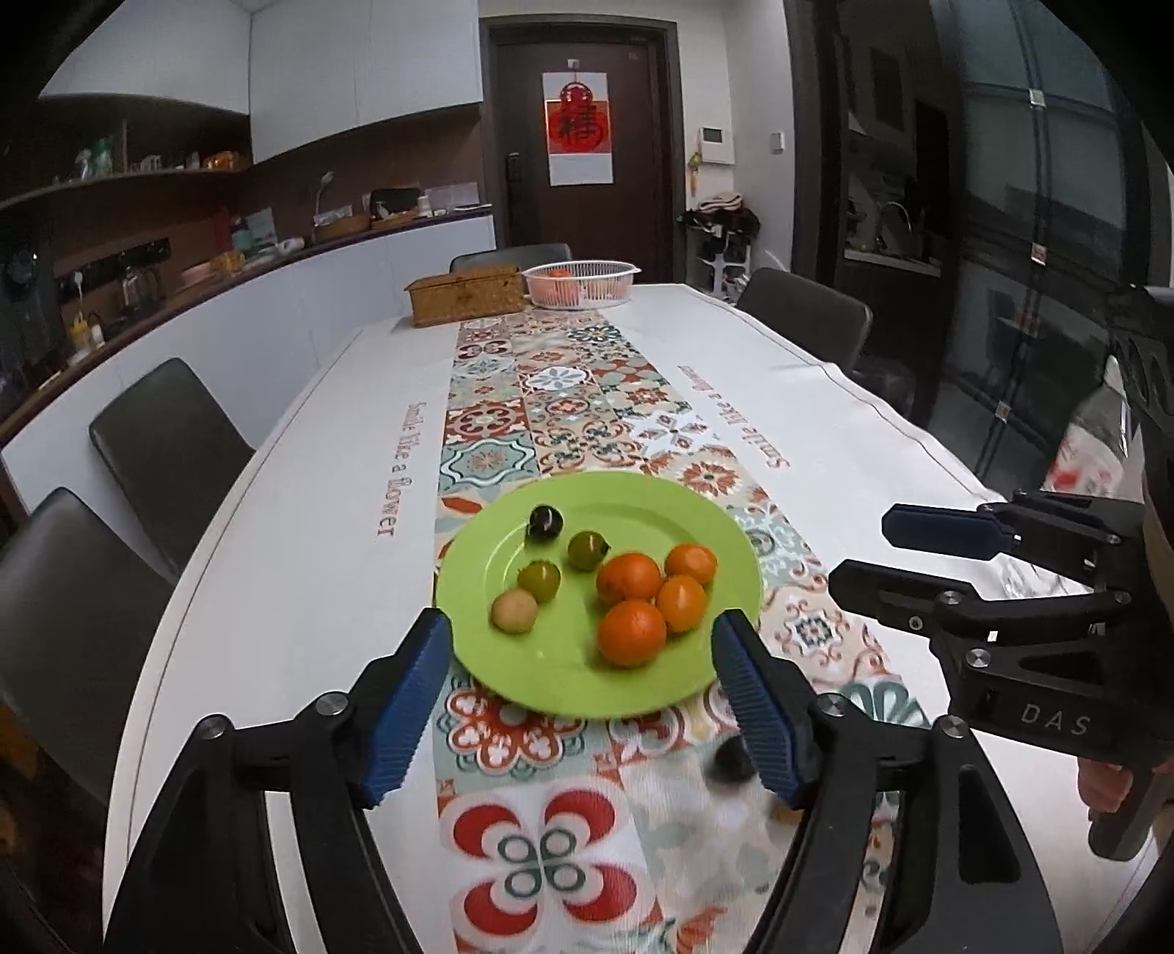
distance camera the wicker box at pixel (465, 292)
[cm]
around 89.7 cm
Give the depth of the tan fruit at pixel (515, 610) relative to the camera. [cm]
around 26.8 cm
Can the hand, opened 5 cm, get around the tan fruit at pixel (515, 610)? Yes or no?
yes
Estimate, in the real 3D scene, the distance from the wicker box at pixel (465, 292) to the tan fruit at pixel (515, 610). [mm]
around 844 mm
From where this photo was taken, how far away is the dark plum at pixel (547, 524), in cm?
around 33.6 cm
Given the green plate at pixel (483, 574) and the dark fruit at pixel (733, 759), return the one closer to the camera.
the dark fruit
